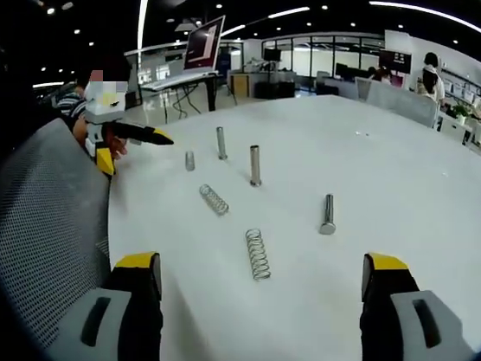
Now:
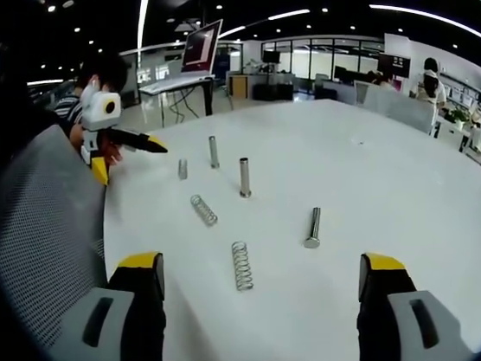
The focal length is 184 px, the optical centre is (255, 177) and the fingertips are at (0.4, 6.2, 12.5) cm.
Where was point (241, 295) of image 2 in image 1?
[255, 286]
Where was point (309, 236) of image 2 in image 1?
[324, 222]
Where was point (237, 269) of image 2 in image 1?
[252, 258]
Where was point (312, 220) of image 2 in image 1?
[326, 206]
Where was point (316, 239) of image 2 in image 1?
[331, 224]
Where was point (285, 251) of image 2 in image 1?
[300, 238]
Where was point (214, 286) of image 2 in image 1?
[228, 276]
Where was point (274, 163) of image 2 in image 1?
[282, 153]
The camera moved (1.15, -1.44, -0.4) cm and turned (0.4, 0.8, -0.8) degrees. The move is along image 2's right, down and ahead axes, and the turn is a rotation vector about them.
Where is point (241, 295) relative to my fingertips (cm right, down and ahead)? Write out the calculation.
Same point in image 1: (255, 286)
Lens distortion: too large to triangulate
Depth: about 14.4 cm
Right of the camera: about -1.3 cm
Down from the camera: about 10.9 cm
Offset = (right, down, depth) - fingertips = (-1.3, 10.9, 14.4) - (0.4, 6.2, 12.5) = (-1.7, 4.7, 1.9) cm
If I closed now, would that point be between the fingertips? no
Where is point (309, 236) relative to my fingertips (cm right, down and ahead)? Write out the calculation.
Same point in image 1: (324, 222)
Lens distortion: too large to triangulate
Depth: about 19.4 cm
Right of the camera: about 6.1 cm
Down from the camera: about 6.7 cm
Offset = (right, down, depth) - fingertips = (6.1, 6.7, 19.4) - (0.4, 6.2, 12.5) = (5.7, 0.5, 6.9) cm
If I closed now, would that point be between the fingertips? no
